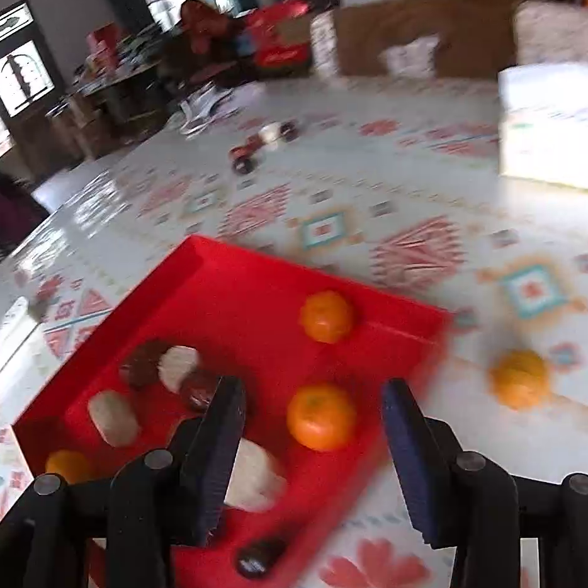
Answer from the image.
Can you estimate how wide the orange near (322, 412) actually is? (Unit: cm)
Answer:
Around 3.5 cm, I'd say.
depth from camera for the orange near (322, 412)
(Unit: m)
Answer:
About 0.182 m.
